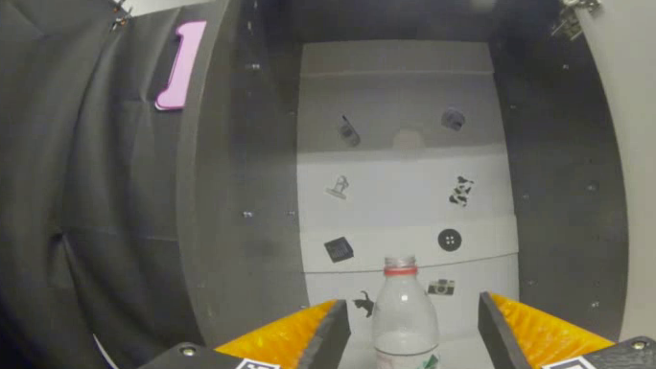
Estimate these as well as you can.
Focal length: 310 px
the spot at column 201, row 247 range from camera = 22.0 centimeters
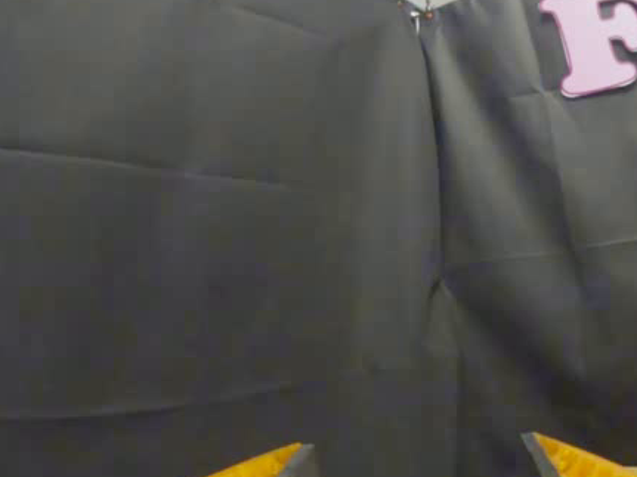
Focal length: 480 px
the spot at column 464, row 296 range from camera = 90.8 centimeters
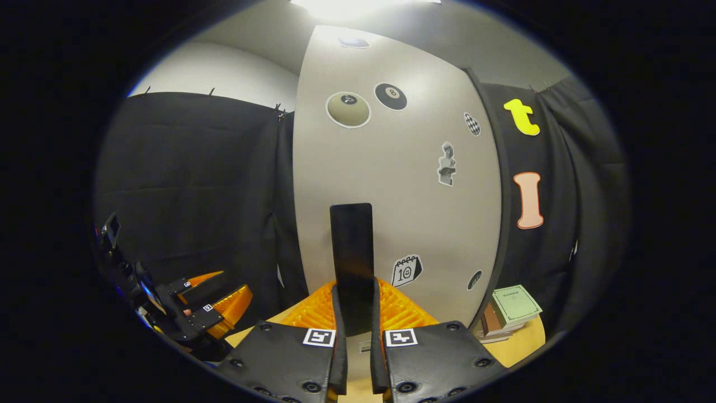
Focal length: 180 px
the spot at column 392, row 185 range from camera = 18.6 centimeters
